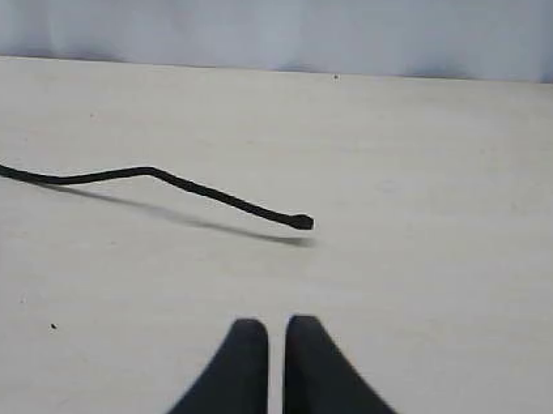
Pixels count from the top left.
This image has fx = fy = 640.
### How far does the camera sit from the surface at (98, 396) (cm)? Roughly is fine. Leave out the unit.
33

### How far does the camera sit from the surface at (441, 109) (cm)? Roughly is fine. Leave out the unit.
67

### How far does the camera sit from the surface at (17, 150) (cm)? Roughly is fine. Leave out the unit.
53

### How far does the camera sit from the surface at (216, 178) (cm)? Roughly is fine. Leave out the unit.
52

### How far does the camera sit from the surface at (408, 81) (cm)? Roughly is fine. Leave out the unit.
73

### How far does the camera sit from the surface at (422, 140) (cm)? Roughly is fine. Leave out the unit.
61

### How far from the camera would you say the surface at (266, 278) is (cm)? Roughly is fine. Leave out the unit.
42

